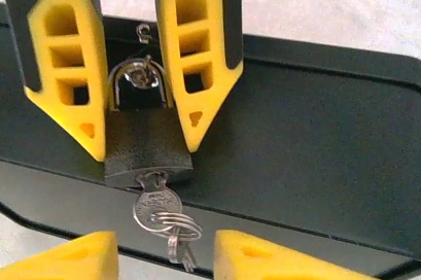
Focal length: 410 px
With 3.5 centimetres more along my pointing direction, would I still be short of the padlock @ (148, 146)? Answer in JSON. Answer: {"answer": true}
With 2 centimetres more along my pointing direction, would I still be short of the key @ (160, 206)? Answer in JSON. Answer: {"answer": true}
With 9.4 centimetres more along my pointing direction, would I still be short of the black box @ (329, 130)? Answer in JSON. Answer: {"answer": false}
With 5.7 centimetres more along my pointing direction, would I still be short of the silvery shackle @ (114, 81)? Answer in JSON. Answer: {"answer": true}
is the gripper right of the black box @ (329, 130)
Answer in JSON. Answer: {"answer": false}
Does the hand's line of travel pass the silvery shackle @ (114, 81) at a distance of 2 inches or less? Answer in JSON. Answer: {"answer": true}
